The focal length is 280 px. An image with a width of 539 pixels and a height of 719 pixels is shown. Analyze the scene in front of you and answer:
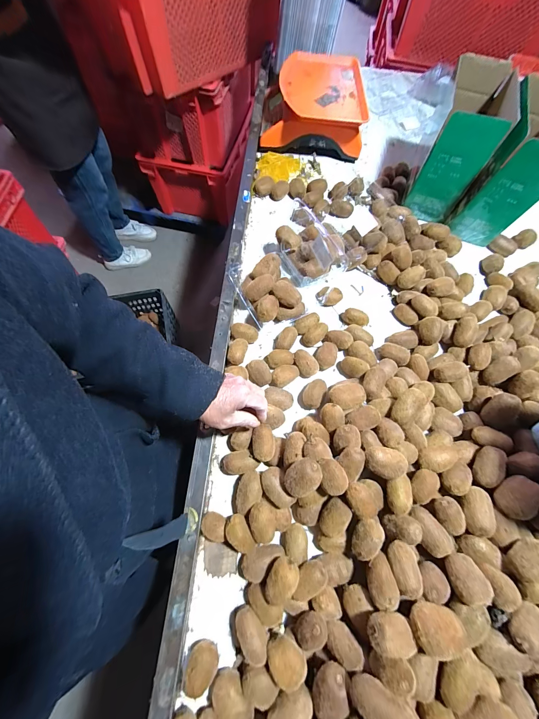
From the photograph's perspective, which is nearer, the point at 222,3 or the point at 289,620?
the point at 289,620

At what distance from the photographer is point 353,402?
49.0 cm

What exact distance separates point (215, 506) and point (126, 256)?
150.3cm

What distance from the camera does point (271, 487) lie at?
0.441m

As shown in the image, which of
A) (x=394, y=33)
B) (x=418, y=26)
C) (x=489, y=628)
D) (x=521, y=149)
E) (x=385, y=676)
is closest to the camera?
(x=385, y=676)

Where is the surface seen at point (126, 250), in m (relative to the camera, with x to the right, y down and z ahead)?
(-0.793, -0.602, 1.542)

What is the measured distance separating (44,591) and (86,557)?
0.111ft

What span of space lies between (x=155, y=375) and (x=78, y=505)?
0.596ft

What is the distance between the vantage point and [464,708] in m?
0.330

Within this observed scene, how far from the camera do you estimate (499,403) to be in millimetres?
501

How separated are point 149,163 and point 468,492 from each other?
1.634 meters

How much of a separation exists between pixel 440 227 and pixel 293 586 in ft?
2.586

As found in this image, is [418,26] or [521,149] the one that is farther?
[418,26]

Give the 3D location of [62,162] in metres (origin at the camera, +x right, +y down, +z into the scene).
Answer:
(-0.723, -0.689, 0.973)

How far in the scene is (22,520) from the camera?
148 mm

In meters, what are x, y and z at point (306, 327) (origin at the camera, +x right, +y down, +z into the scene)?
(0.077, -0.066, 0.579)

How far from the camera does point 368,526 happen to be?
1.375 ft

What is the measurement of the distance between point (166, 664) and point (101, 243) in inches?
62.36

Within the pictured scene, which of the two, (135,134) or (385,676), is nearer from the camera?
(385,676)

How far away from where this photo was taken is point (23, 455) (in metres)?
0.150

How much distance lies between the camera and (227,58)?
952mm

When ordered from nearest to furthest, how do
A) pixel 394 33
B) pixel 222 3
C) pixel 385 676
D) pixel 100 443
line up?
1. pixel 100 443
2. pixel 385 676
3. pixel 222 3
4. pixel 394 33

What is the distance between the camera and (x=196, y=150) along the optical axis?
4.103 feet
